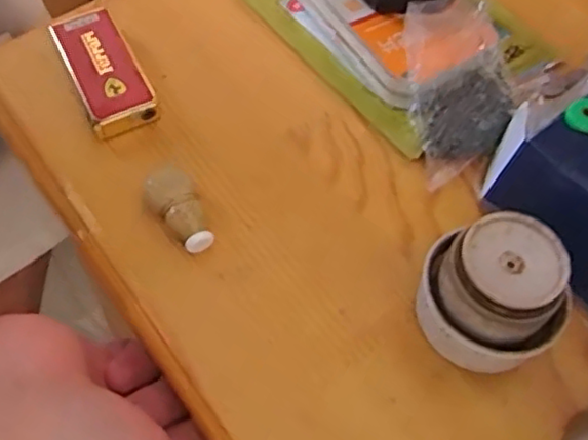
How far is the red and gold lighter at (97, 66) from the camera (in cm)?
34.3
